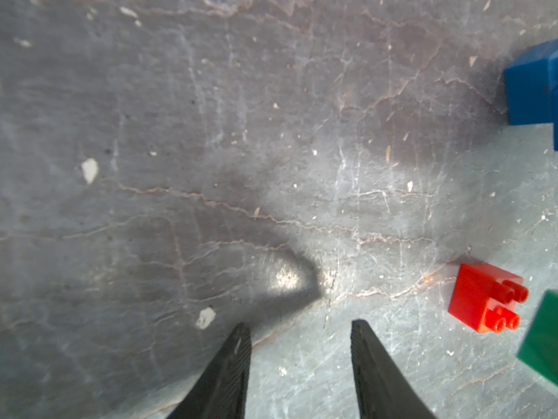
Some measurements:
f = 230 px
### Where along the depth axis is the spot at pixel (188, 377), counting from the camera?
Around 9.5 cm.

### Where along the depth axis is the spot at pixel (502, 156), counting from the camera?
Around 13.0 cm.

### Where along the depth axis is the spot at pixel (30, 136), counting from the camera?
Around 6.7 cm.

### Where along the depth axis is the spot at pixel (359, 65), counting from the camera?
Around 9.0 cm.

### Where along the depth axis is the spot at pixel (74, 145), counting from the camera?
Around 7.0 cm.

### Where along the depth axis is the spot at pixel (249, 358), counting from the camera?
Around 9.7 cm.

